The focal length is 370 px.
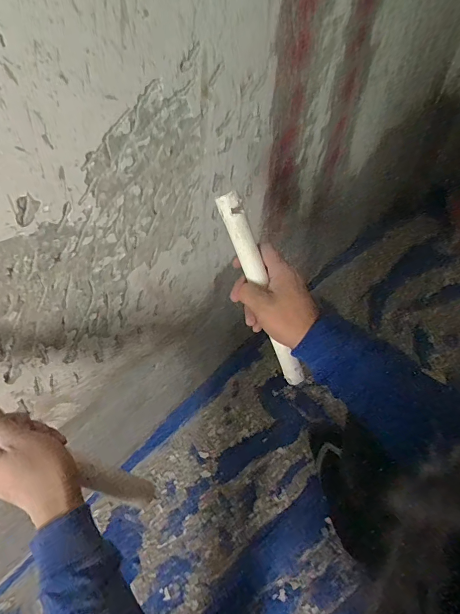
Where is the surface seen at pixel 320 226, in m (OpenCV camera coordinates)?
(0.233, -0.206, 0.956)

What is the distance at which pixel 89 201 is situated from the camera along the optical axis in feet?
1.307

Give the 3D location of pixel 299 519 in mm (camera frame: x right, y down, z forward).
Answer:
(151, 462, 814)

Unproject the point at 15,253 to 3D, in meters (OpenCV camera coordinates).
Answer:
(-0.213, -0.053, 0.372)

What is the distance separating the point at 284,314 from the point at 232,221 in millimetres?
117

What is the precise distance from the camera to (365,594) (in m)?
0.724

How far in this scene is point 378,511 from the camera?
2.592 ft

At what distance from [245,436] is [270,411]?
9.3 cm

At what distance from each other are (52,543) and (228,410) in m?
0.670

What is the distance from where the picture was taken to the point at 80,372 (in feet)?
1.792

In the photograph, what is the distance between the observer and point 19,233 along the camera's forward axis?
0.360 m

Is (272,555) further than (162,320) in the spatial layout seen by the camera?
Yes

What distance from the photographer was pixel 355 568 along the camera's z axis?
2.467 ft

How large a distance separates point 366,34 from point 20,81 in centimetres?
57.2

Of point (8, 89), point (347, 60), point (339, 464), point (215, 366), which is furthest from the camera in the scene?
point (215, 366)

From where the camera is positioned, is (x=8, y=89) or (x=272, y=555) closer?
(x=8, y=89)

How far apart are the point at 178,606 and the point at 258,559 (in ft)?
0.583

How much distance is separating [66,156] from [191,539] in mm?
776

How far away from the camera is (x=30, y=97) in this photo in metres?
0.301

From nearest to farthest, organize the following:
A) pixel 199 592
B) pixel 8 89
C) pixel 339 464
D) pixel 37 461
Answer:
pixel 8 89 → pixel 37 461 → pixel 199 592 → pixel 339 464

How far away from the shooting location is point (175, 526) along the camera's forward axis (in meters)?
0.809

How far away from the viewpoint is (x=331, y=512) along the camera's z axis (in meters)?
0.814
